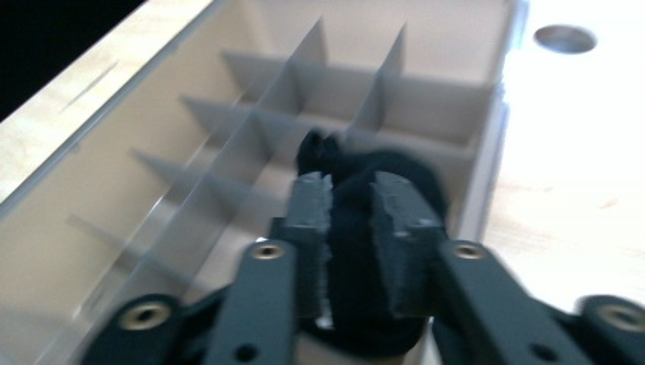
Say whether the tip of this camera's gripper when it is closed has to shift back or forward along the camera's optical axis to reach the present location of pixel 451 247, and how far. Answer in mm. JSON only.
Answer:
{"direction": "back", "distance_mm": 39}

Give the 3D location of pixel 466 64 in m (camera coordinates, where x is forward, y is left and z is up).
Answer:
(0.261, -0.115, 0.093)

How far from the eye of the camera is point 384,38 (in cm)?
27.7

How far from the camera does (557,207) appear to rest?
204 millimetres

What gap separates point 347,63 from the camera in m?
0.310

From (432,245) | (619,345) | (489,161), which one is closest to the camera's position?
(619,345)

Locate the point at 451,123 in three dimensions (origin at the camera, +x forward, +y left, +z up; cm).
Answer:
(24.0, -9.4, 4.2)

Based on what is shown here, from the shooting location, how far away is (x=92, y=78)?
16.04 inches

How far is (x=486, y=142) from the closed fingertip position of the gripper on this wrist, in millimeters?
78

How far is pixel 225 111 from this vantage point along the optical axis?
255 millimetres

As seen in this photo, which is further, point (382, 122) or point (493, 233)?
point (382, 122)

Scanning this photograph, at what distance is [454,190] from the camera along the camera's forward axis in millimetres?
210

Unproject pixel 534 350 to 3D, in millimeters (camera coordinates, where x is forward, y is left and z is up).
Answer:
(48, -31, -25)

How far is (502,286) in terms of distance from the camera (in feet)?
0.198

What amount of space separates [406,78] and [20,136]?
16.49 inches

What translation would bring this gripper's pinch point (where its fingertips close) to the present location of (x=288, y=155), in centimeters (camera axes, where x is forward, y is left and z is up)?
(14.7, 3.5, 2.7)

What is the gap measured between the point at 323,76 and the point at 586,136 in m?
0.193

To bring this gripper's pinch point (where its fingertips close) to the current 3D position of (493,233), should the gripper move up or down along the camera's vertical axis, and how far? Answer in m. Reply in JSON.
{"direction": "down", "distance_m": 0.025}

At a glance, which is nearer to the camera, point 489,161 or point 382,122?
point 489,161

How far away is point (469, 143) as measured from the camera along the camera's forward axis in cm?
24.6

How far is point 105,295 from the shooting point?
0.763 ft

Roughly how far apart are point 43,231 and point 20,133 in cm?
24.7

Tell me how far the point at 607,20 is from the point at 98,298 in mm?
470

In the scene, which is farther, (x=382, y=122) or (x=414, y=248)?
(x=382, y=122)

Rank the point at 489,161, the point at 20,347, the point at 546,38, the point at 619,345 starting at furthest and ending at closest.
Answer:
1. the point at 546,38
2. the point at 20,347
3. the point at 489,161
4. the point at 619,345

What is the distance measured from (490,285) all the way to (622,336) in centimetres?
1.9

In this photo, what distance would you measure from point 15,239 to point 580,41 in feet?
1.444
